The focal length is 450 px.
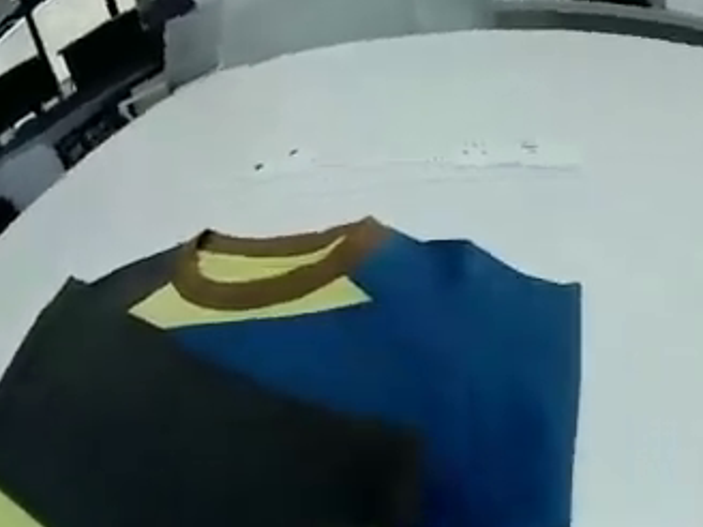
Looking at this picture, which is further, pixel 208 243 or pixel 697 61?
pixel 697 61

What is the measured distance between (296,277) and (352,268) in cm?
3.1

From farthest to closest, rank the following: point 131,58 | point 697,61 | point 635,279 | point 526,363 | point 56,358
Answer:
point 131,58
point 697,61
point 56,358
point 635,279
point 526,363

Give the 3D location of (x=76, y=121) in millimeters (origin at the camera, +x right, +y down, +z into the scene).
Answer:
(-1318, -738, 1823)

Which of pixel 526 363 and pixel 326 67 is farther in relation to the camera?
pixel 326 67

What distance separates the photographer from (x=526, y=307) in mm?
190

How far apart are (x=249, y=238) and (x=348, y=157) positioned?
12.2cm

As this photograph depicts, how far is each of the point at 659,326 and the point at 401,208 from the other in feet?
0.554

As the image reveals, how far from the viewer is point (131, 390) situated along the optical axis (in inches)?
7.79

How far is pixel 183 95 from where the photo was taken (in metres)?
0.867

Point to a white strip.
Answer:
(470, 153)

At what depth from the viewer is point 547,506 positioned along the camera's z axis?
0.383 ft

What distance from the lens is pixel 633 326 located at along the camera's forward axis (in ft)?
0.567

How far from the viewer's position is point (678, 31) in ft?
5.314

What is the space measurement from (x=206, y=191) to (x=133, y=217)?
0.253ft

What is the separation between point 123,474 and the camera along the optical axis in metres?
0.161

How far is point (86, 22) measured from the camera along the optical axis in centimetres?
294.2

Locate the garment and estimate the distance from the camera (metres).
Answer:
(374, 367), 0.182 metres

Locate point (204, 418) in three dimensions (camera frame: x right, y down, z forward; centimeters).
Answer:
(-6.3, 6.4, 17.5)
